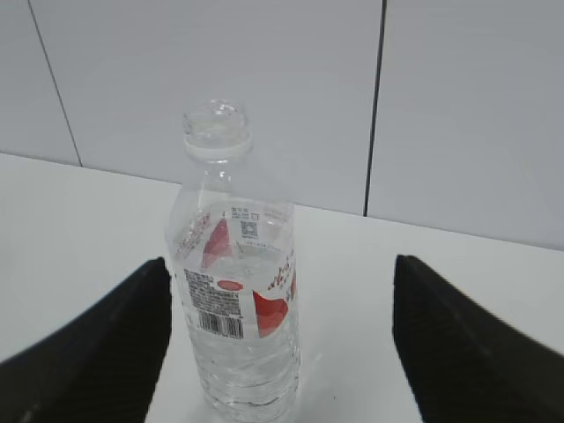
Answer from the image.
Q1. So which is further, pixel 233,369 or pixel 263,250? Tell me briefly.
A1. Pixel 233,369 is deeper.

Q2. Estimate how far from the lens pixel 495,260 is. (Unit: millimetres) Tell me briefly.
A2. About 443mm from the camera.

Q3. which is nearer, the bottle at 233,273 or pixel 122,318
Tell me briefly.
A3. Pixel 122,318 is nearer.

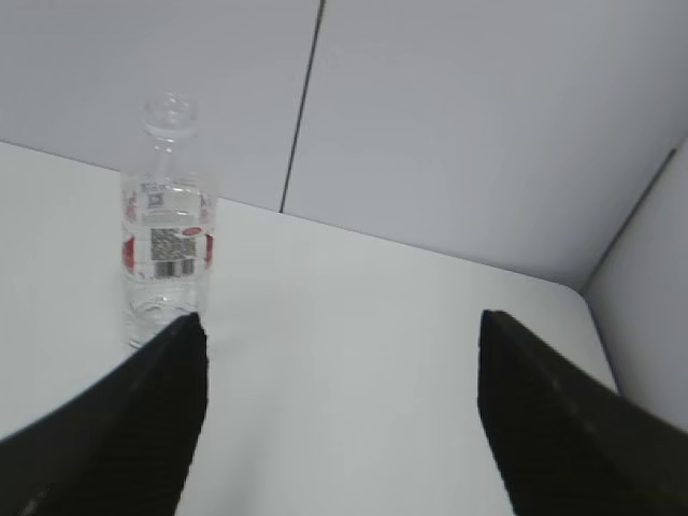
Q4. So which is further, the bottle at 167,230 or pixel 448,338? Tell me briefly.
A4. Pixel 448,338 is deeper.

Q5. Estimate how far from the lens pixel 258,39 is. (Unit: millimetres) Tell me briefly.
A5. About 538mm from the camera.

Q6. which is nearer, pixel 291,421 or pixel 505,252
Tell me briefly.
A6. Pixel 291,421 is nearer.

